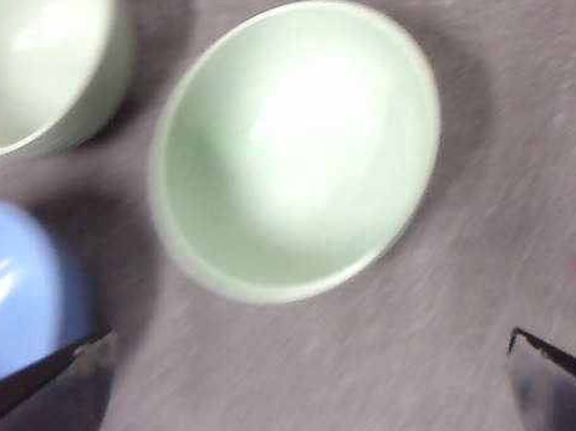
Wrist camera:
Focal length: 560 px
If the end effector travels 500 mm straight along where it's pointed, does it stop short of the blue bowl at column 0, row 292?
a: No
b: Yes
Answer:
a
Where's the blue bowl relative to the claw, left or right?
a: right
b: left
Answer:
b
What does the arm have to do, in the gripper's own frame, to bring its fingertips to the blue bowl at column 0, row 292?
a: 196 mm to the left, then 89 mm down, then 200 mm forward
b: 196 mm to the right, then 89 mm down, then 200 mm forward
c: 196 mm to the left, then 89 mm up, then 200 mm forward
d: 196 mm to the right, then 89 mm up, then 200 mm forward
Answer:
a
